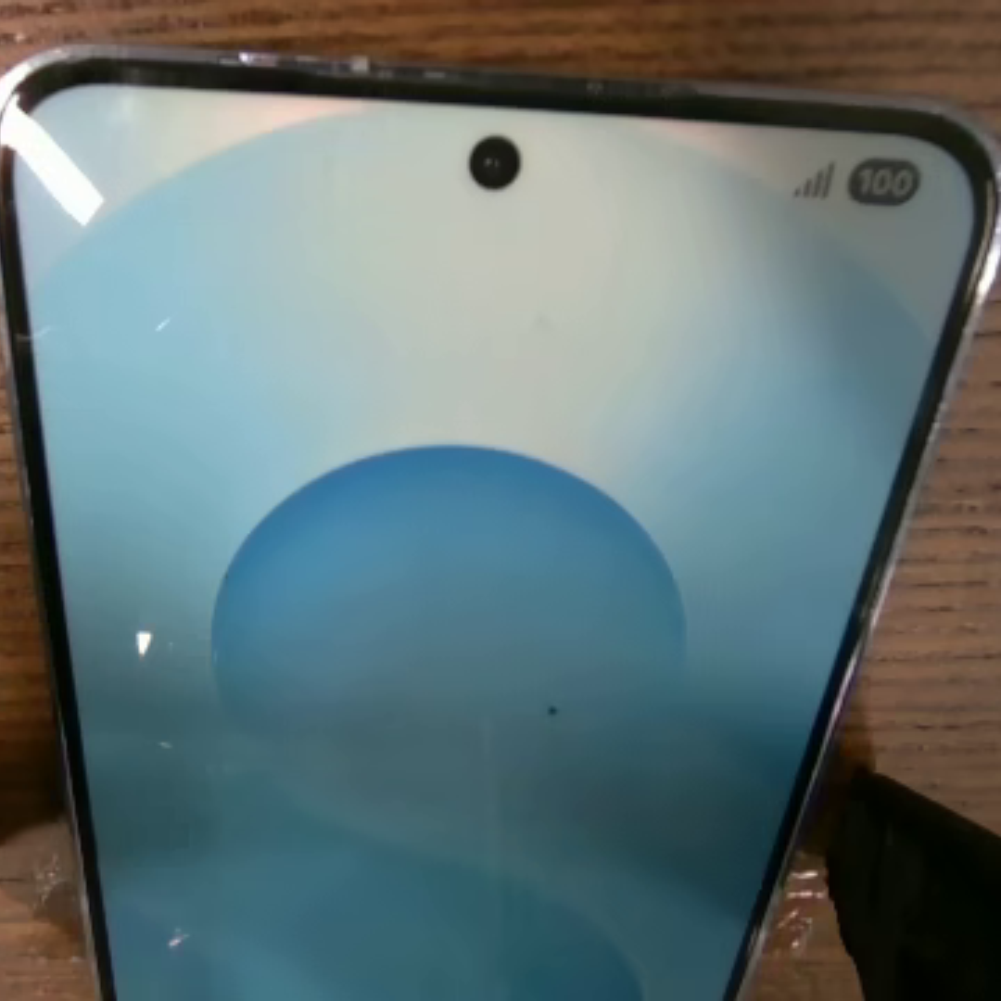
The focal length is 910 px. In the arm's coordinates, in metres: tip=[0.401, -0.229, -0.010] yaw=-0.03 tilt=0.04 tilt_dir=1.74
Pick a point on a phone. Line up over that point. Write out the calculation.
Phone: at (482, 343)
Going straight down, the gripper lands at: (398, 822)
Gap right in the picture ≈ 0.006 m
Gap up in the picture ≈ 0.052 m
Picture right, in the arm's axes = (cos(yaw), sin(yaw)) = (cos(-0.03), sin(-0.03)) = (1.000, -0.030)
Picture up, in the arm's axes = (-sin(yaw), cos(yaw)) = (0.030, 1.000)
Move = gap right * picture right + gap up * picture up = 0.006 * (1.000, -0.030) + 0.052 * (0.030, 1.000) = (0.008, 0.052) m
Target = tip + move = (0.401, -0.229) + (0.008, 0.052) = (0.409, -0.177) m
Distance to move = sqrt(0.008^2 + 0.052^2) = 0.053 m
Lined up already (within 0.02 m)? 0.053 >= 0.02, so no
